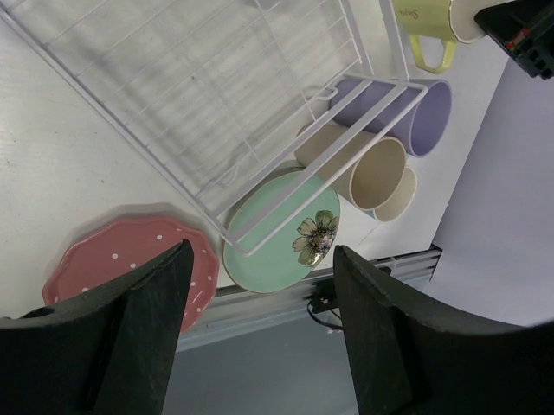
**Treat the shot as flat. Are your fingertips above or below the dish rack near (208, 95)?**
below

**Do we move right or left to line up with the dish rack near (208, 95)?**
left

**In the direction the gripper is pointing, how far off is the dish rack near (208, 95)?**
24.8 centimeters

